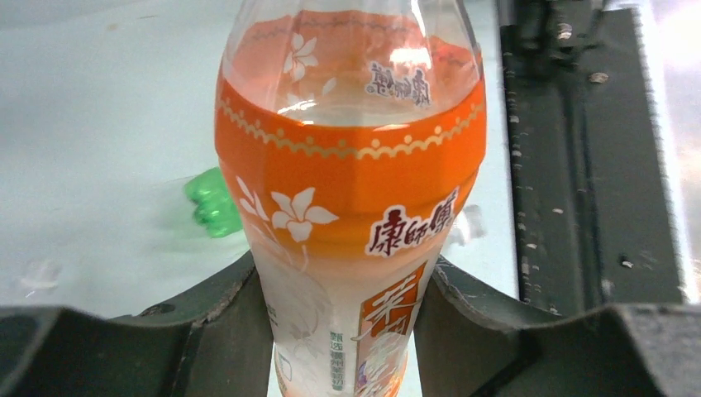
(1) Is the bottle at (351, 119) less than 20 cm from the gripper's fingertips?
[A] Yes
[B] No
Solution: A
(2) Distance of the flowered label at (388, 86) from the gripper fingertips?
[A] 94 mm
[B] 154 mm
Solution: A
